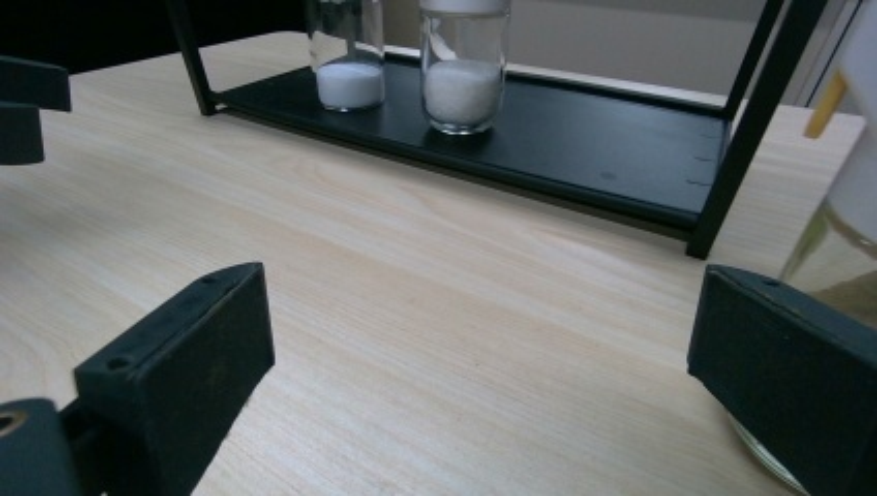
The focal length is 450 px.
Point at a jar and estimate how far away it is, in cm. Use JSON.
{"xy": [464, 25], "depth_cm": 27.7}
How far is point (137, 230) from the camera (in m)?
0.241
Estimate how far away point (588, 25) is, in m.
1.520
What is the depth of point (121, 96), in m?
0.421
